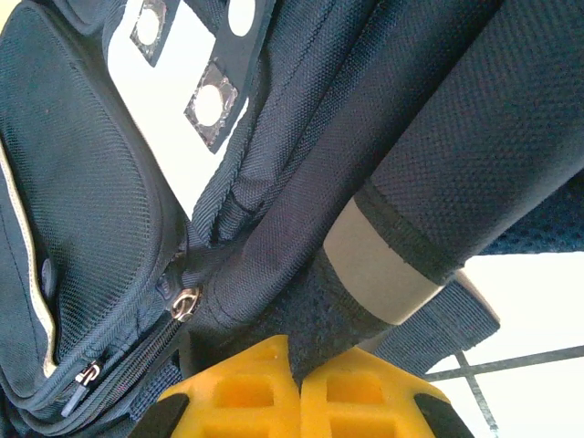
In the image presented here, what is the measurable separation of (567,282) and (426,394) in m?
0.10

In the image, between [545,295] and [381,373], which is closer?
[381,373]

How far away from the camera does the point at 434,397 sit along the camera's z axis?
62mm

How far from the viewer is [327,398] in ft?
0.21

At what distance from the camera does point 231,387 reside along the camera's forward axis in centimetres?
7.0

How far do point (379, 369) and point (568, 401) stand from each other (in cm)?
10.6

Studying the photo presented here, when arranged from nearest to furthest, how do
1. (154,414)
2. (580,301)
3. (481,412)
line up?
(154,414) → (580,301) → (481,412)

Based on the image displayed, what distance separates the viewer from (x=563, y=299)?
12.6 cm

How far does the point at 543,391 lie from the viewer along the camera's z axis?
0.13 metres

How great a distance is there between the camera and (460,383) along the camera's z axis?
5.87 inches

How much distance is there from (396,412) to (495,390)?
0.11m

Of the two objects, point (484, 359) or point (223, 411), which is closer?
point (223, 411)

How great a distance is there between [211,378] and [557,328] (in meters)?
0.13

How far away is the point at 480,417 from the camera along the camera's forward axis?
0.14 m

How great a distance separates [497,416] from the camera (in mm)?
142

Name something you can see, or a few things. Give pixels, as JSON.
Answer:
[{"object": "dark padded strap", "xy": [356, 310]}, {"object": "grey band", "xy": [383, 260]}]

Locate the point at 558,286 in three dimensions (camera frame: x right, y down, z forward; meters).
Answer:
(0.095, 0.022, 0.126)

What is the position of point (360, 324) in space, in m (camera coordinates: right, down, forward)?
(0.015, 0.021, 0.076)
